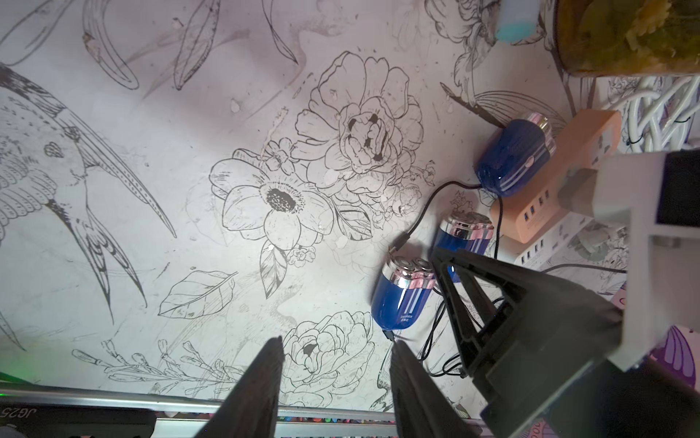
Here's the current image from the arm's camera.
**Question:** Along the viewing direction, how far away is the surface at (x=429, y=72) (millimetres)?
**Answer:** About 195 millimetres.

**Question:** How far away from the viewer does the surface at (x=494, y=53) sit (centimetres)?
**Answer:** 21.2 centimetres from the camera.

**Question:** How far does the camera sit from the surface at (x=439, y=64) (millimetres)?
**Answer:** It's roughly 196 millimetres from the lens.

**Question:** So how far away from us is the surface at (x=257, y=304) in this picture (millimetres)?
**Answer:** Approximately 211 millimetres.

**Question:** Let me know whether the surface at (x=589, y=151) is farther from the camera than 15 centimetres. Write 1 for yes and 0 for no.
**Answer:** 1

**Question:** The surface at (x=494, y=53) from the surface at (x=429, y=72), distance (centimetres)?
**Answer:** Somewhere around 6.9 centimetres.

